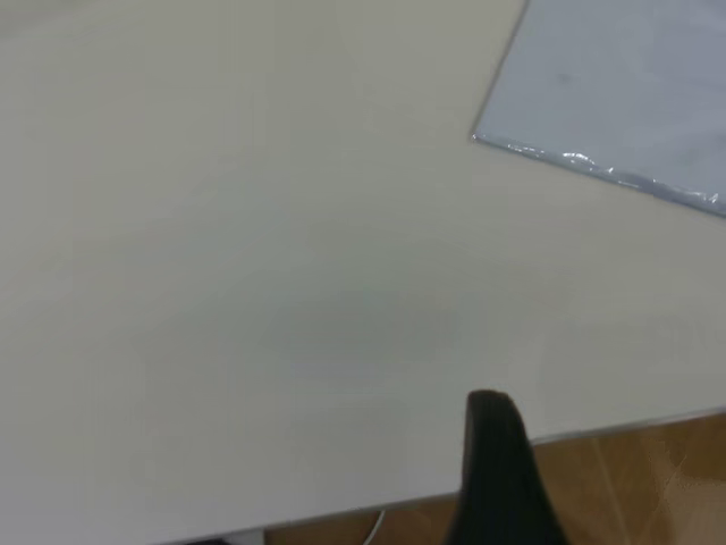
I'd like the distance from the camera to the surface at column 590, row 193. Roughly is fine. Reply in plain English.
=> Roughly 542mm from the viewpoint.
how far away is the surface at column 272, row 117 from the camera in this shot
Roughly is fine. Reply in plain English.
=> 582mm from the camera.
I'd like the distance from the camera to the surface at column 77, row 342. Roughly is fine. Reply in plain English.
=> 496mm.
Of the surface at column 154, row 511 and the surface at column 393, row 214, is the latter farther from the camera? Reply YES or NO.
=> YES
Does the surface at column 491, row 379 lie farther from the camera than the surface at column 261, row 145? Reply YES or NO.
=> NO
